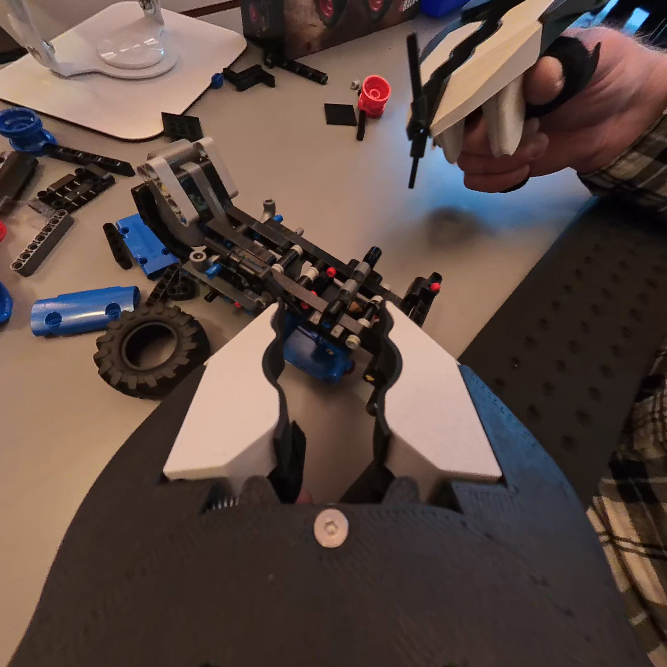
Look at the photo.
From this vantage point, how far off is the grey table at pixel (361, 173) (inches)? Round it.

11 inches.

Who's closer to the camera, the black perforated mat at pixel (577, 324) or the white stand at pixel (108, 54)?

The black perforated mat.

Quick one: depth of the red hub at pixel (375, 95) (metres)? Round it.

0.30 metres.

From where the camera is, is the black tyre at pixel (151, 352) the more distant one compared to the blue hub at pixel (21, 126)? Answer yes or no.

No.

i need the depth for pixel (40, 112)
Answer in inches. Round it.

10 inches.

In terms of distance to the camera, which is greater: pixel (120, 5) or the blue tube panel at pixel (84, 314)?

Pixel (120, 5).

